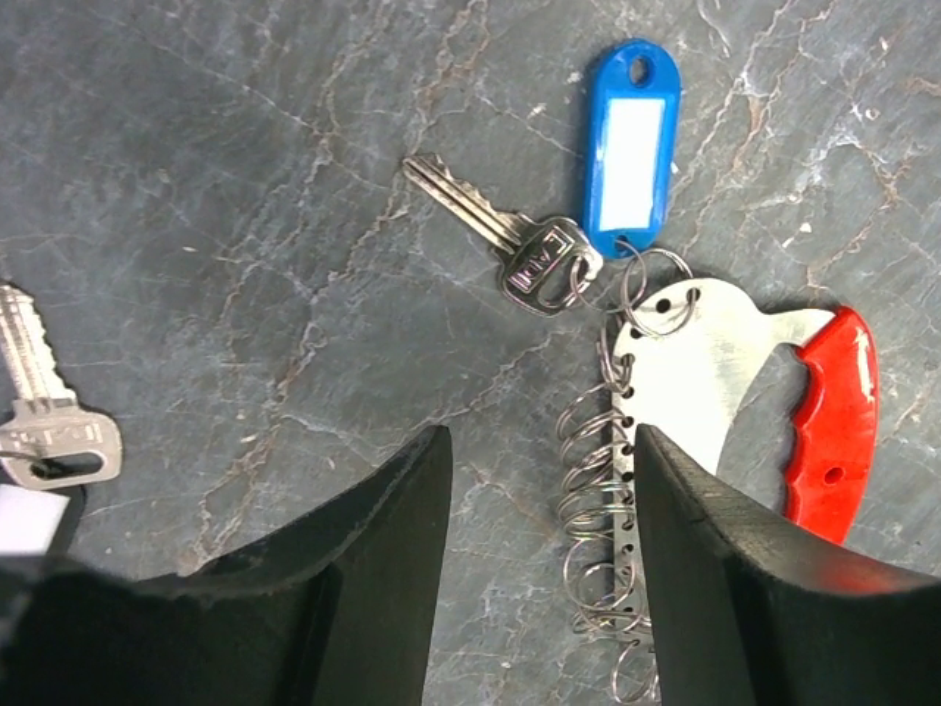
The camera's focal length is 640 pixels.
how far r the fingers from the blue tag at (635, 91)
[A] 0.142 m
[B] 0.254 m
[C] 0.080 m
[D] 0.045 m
[C]
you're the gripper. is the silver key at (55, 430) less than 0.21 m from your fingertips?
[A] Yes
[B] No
[A]
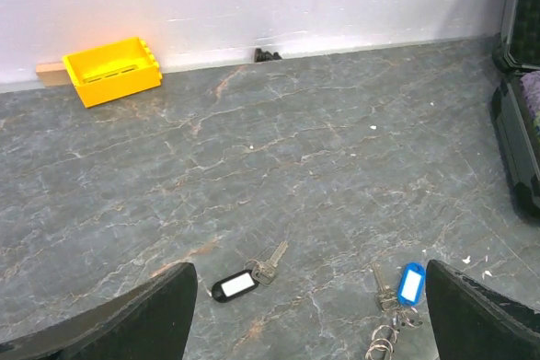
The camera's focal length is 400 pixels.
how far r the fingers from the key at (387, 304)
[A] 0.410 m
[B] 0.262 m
[B]
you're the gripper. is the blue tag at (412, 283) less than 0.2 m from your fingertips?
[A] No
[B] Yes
[A]
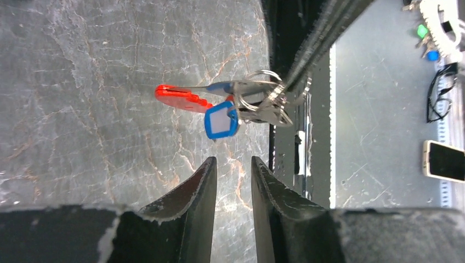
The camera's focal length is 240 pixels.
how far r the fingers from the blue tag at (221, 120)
0.027 m
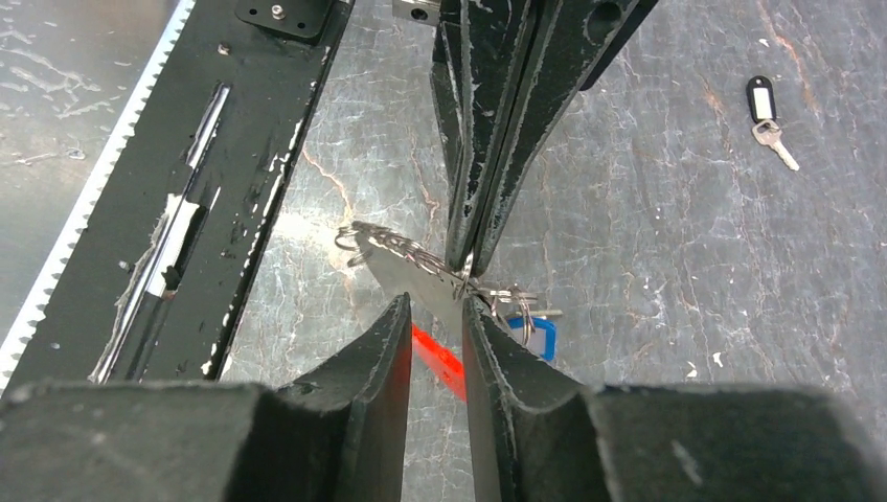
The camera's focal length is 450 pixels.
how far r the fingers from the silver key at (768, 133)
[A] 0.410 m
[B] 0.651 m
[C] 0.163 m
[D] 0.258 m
[A]
